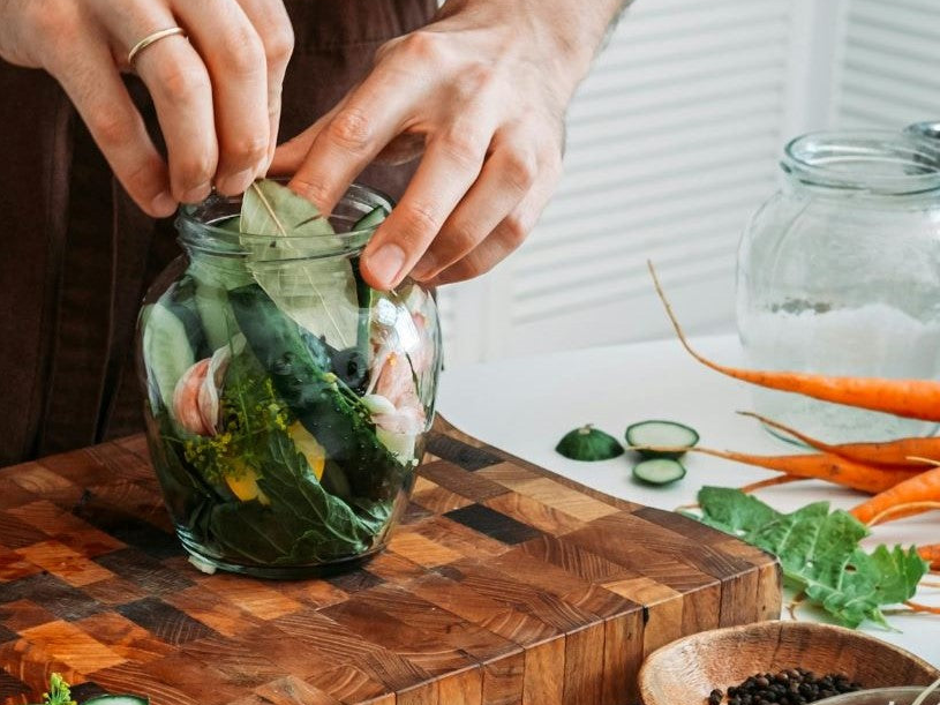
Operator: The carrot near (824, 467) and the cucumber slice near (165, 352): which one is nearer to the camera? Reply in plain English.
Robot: Of the carrot near (824, 467) and the cucumber slice near (165, 352), the shallower in depth is the cucumber slice.
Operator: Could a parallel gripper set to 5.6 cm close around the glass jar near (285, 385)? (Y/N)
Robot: N
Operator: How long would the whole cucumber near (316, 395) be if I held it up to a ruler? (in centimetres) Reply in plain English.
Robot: The length of the whole cucumber near (316, 395) is about 10.1 cm.
